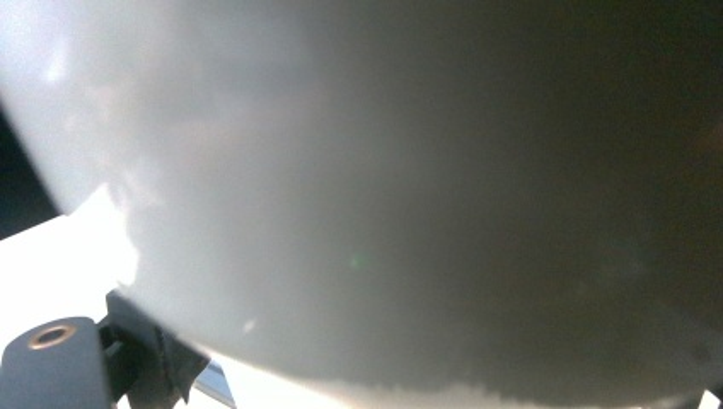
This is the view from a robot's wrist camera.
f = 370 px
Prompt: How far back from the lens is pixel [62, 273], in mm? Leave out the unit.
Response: 383

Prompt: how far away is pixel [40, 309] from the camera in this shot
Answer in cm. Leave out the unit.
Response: 34

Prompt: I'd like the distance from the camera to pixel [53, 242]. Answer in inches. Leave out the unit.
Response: 17

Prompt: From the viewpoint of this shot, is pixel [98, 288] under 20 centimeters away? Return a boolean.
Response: false

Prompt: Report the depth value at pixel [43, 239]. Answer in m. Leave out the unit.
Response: 0.44

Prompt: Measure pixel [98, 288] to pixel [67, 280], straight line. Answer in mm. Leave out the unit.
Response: 36

